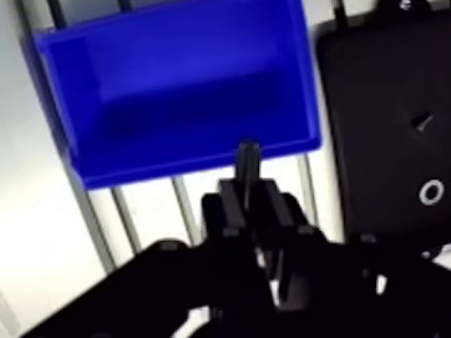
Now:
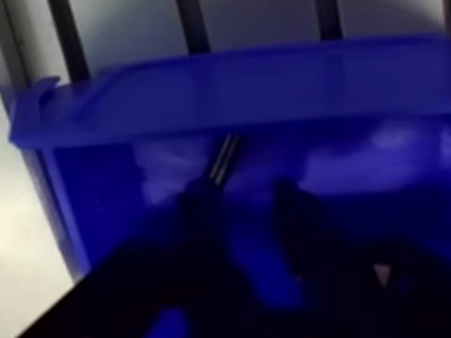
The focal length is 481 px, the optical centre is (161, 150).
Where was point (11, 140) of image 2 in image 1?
[40, 40]
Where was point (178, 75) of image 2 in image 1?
[116, 16]
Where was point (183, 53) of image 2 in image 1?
[118, 12]
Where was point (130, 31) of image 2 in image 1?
[89, 2]
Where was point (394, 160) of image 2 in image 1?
[240, 58]
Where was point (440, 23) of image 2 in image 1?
out of view
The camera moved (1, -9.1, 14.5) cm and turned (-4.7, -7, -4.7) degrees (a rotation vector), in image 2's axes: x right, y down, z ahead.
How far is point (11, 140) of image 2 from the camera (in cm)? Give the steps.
In image 1: (40, 40)
Lens distortion: too large to triangulate
Estimated depth ≈ 13.3 cm
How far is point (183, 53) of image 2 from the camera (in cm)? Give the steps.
In image 1: (118, 12)
Lens distortion: too large to triangulate
Estimated depth ≈ 17.8 cm
